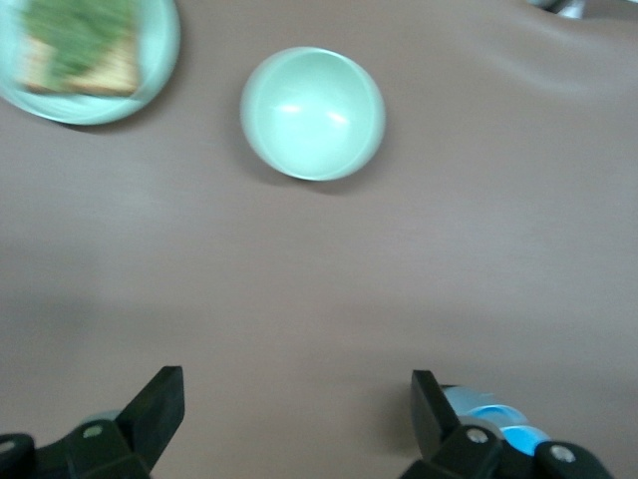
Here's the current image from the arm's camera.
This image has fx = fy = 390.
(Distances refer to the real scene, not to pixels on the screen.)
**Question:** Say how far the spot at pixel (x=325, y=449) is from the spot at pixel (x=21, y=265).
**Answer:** 0.396 metres

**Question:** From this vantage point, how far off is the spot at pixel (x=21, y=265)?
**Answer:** 0.417 metres

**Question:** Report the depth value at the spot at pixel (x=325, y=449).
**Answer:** 0.446 metres

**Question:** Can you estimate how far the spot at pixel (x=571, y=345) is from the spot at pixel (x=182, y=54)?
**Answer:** 0.579 metres

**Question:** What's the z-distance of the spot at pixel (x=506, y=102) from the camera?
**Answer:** 0.468 metres

